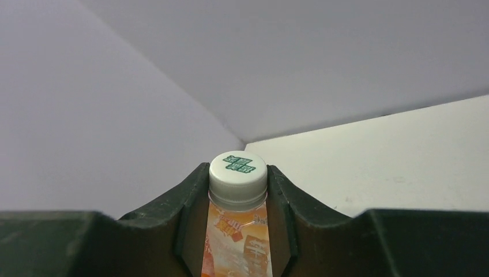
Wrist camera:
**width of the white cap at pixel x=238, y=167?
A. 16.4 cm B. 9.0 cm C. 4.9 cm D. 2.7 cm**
D

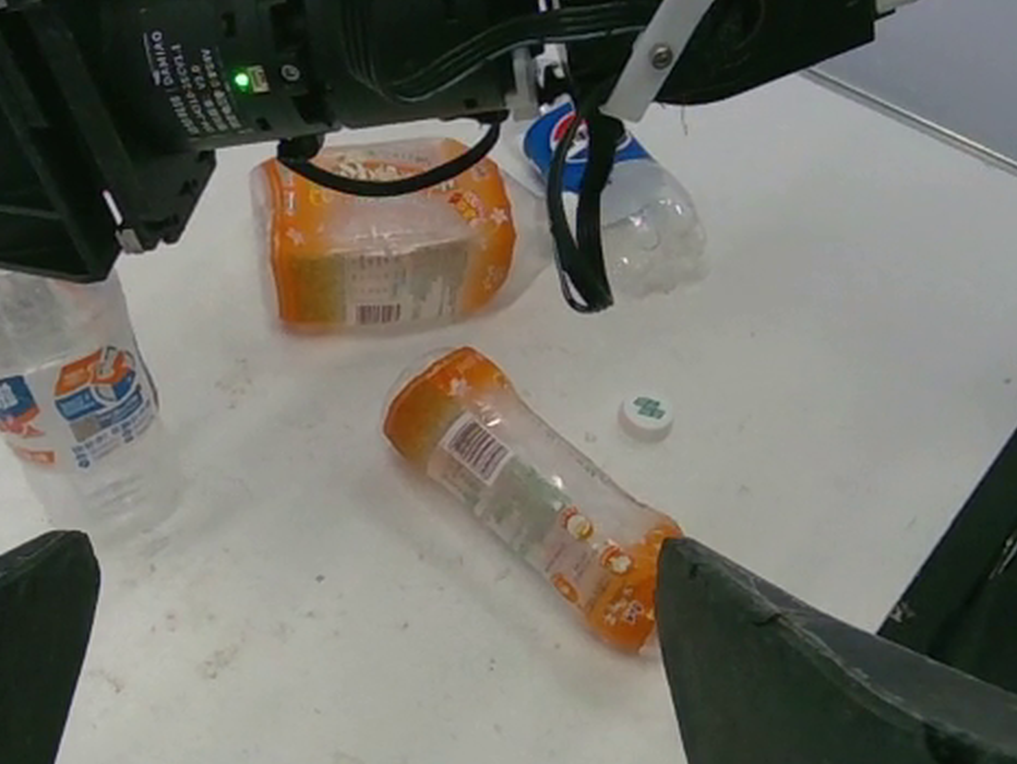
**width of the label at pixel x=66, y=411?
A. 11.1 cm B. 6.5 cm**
B

